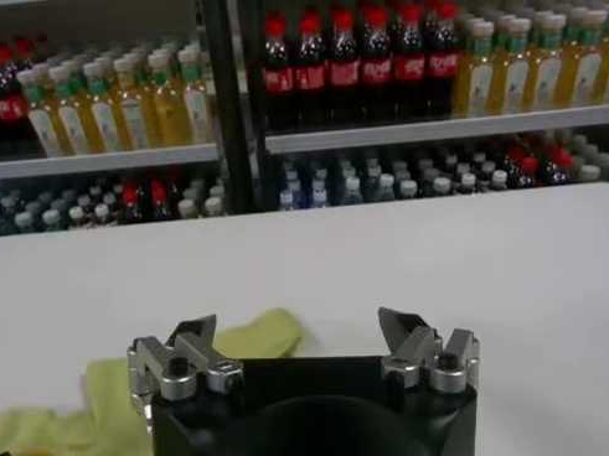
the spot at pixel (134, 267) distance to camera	40 cm
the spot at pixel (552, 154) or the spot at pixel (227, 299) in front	the spot at pixel (227, 299)
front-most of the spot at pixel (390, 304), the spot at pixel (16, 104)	the spot at pixel (390, 304)
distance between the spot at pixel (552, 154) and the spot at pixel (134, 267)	103 cm
